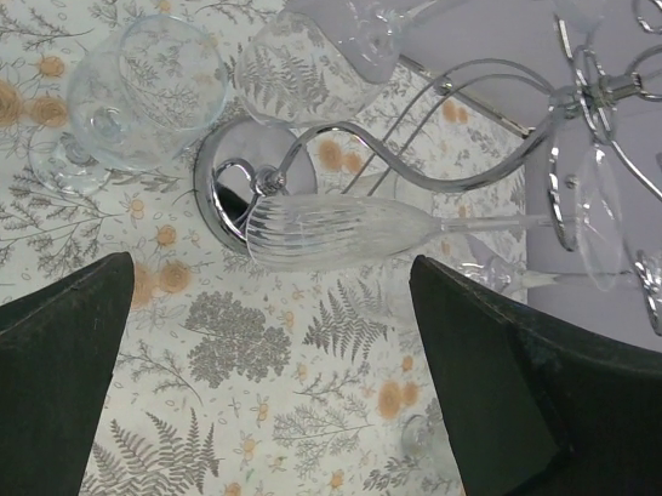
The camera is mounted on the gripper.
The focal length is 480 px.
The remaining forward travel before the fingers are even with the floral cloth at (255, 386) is 0.086 m.
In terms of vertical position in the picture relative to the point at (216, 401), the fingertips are further up.
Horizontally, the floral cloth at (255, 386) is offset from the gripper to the left.
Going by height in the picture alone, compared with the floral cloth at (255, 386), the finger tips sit higher.
